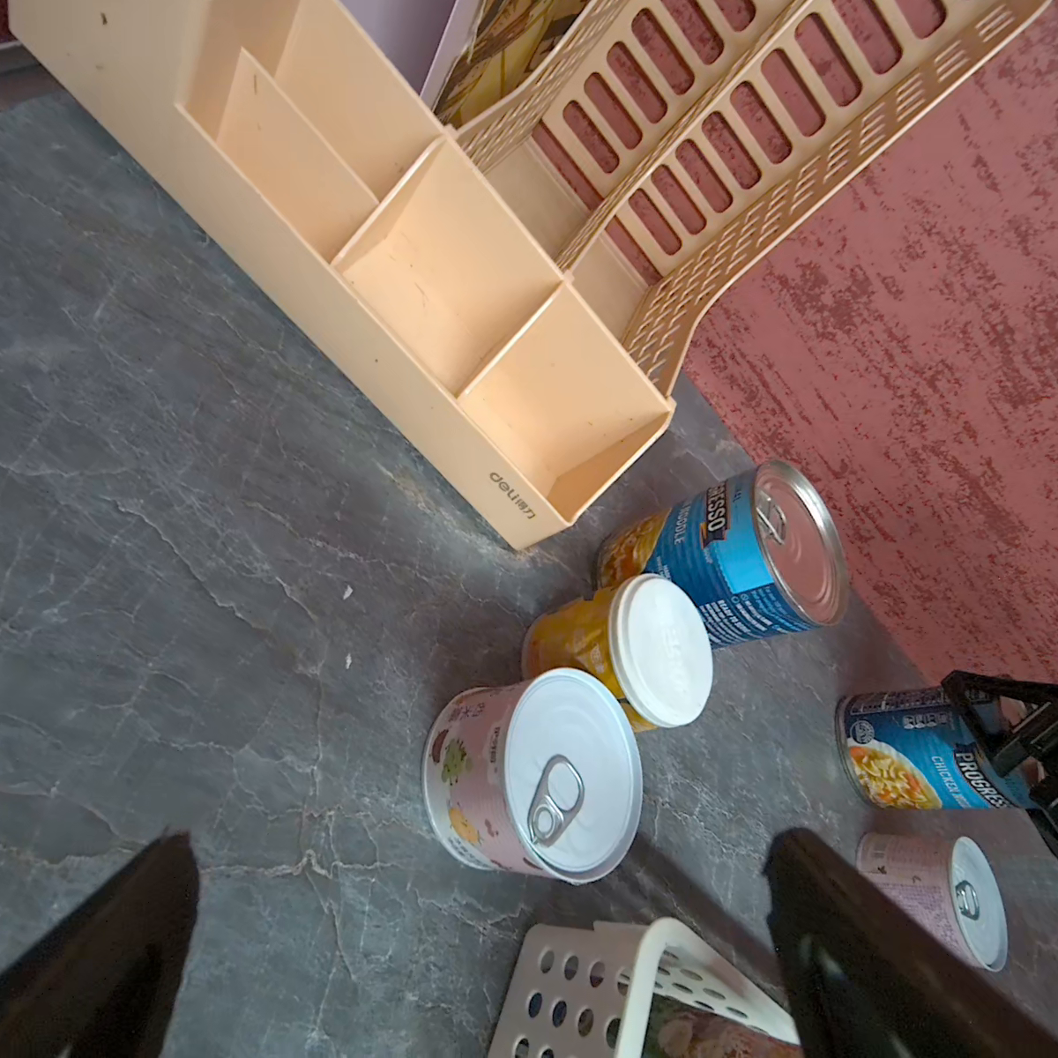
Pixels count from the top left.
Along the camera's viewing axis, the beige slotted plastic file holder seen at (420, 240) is 304 millimetres out.
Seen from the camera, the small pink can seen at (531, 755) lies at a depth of 231 millimetres.
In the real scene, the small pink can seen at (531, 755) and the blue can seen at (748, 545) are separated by 147 millimetres, point to point.
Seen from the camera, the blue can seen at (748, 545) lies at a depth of 291 millimetres.
